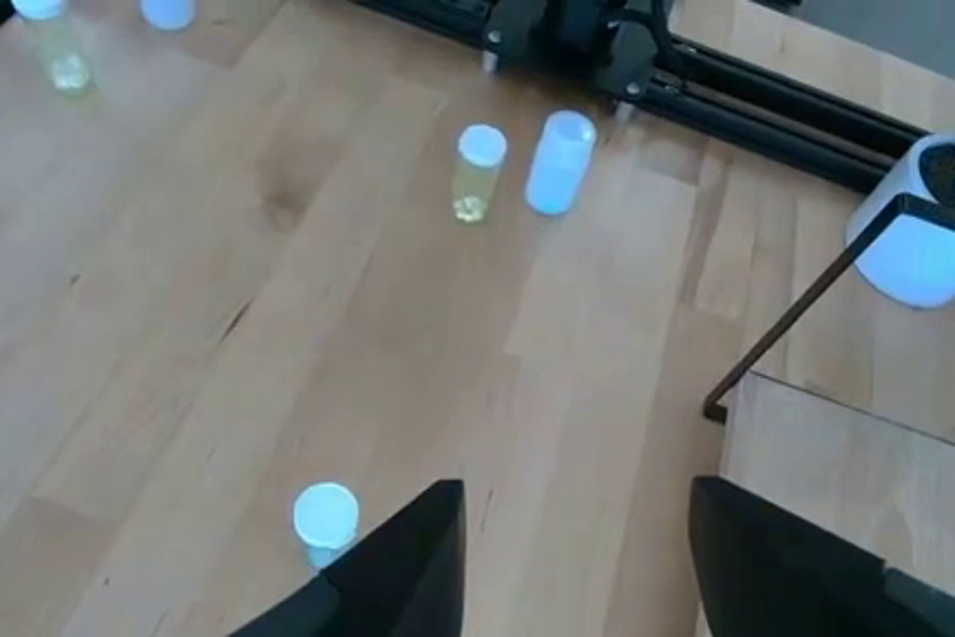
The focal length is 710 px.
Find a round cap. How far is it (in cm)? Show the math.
Pixel: (328, 507)
Edge pixels: (295, 515), (359, 515)
Size in pixels = 359 - 295 = 64 px
Real size: about 2.6 cm
Depth = focal length * real size / size in pixels = 710 * 2.6 / 64 = 28.8 cm
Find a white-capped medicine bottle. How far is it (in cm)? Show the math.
Pixel: (569, 133)
Edge pixels: (543, 213), (577, 113)
Size in pixels = sqrt((577 - 543)^2 + (213 - 113)^2) = 106 px
Real size: about 6.8 cm
Depth = focal length * real size / size in pixels = 710 * 6.8 / 106 = 45.5 cm
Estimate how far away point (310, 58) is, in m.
0.50
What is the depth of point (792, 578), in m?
0.08
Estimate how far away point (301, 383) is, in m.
0.39
